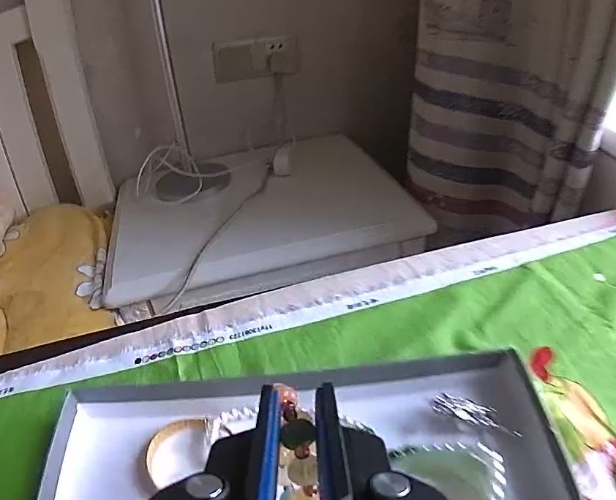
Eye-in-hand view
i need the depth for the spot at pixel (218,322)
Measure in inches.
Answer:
13.5
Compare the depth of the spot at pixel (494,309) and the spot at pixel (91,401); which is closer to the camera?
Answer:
spot at pixel (91,401)
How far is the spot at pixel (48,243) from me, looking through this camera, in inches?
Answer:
28.8
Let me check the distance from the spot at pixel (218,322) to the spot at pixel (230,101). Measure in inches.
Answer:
27.0
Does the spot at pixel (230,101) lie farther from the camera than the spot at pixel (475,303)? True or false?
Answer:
True
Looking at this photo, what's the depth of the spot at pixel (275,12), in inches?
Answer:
32.8
